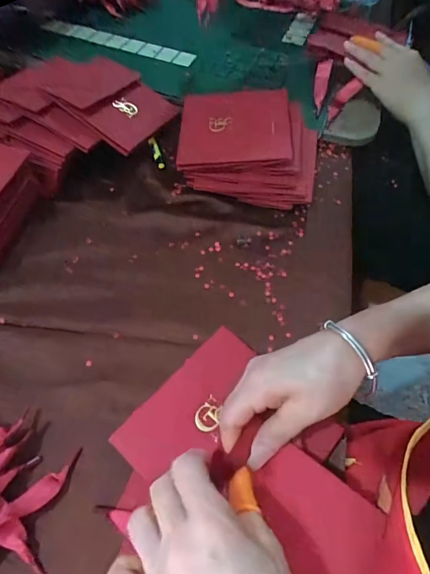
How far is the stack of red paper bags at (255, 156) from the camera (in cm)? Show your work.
Opposite edges: (177, 147), (317, 147)
Real size ≈ 17.8 cm
Size in the image = 317 - 177 = 140 px
Focal length ≈ 380 px
Depth = focal length · real size / size in the image = 380 · 17.8 / 140 = 48.3 cm
